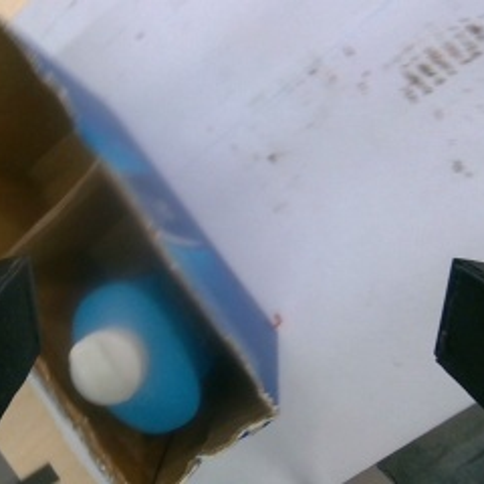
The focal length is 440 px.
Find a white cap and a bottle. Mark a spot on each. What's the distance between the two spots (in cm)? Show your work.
White cap: pixel (109, 353), depth ~ 18.5 cm
Bottle: pixel (140, 353), depth ~ 19.3 cm
Gap across the image ~ 1.2 cm
Depth gap = 19.3 - 18.5 = 0.8 cm
Straight-line distance = sqrt(gap across the image**2 + depth gap**2) = sqrt(1.2**2 + 0.8**2) = 1.4 cm
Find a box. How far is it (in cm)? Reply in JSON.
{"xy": [23, 176], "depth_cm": 38.6}
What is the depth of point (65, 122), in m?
0.374
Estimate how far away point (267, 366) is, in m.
0.251
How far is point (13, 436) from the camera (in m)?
0.435
